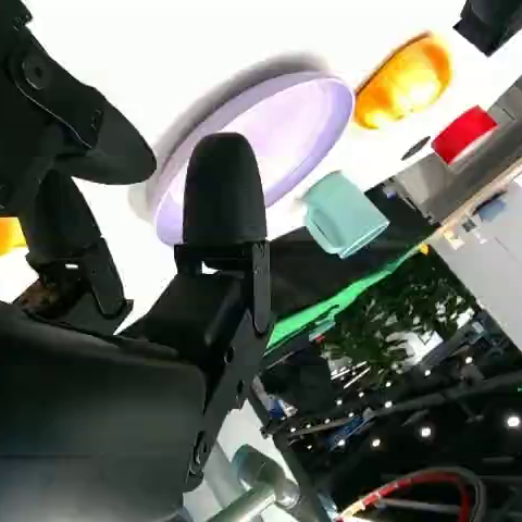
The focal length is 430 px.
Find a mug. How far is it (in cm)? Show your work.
Position in the image: (344, 212)
Opposite edges: (314, 240), (363, 194)
Span in pixels = √((363 - 314)² + (240 - 194)²) = 67 px
Physical span ≈ 8.7 cm
Depth = focal length × physical span / span in pixels = 430 × 8.7 / 67 = 55.8 cm
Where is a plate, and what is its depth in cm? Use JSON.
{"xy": [284, 124], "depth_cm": 35.7}
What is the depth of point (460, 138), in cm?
69.0
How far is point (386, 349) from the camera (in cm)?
392.6
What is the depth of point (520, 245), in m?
2.005
